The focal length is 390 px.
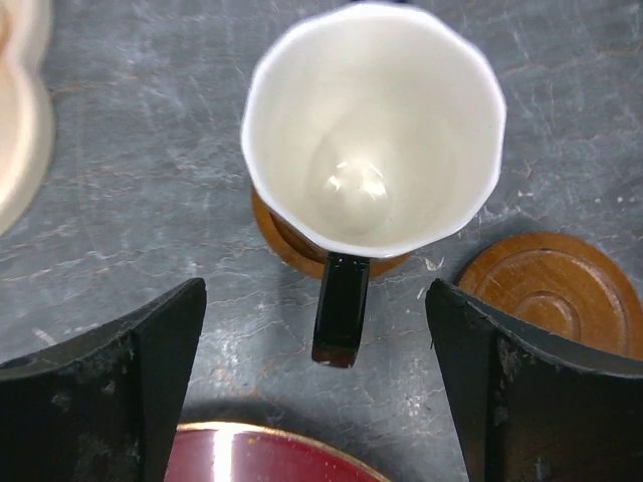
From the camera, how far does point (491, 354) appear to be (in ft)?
0.31

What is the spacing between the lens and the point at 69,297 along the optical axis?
0.24 meters

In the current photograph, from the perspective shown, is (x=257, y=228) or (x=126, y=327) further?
(x=257, y=228)

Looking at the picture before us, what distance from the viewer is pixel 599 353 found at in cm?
8.0

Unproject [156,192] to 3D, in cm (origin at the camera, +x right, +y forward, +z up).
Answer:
(-10.3, 24.7, 3.2)

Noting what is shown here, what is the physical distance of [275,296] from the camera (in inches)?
9.25

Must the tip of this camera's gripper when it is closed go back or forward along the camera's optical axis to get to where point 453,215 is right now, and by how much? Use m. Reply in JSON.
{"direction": "back", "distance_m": 0.029}

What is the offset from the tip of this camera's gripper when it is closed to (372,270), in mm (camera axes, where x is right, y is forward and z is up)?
(32, 78, 1)

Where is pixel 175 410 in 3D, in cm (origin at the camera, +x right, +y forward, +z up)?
(-4.4, 11.8, -5.1)

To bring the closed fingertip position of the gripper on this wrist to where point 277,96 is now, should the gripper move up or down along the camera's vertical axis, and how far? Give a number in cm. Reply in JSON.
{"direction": "up", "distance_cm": 6.5}

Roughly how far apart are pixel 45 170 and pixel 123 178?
0.05 m

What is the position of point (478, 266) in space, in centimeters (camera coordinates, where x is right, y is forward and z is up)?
(9.1, 22.4, -1.4)

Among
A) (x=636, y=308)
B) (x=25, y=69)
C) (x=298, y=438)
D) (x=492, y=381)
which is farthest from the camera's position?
(x=25, y=69)

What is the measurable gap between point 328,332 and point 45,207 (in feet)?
0.72

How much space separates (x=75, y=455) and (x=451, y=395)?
102 millimetres

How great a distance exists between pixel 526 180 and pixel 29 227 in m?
0.31

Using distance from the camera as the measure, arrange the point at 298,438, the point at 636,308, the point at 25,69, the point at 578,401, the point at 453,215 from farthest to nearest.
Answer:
the point at 25,69 → the point at 636,308 → the point at 298,438 → the point at 453,215 → the point at 578,401

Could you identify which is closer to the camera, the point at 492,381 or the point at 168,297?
the point at 492,381

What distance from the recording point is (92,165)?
25.1 centimetres

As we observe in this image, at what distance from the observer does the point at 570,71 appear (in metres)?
0.25

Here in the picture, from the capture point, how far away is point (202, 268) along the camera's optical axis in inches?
9.40

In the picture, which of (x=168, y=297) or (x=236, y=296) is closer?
(x=168, y=297)

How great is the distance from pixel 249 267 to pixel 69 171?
0.13 m

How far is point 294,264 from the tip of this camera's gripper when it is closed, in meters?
0.08

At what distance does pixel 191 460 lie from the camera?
0.22m

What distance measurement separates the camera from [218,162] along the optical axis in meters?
0.25

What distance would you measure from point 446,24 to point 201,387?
27.8 cm
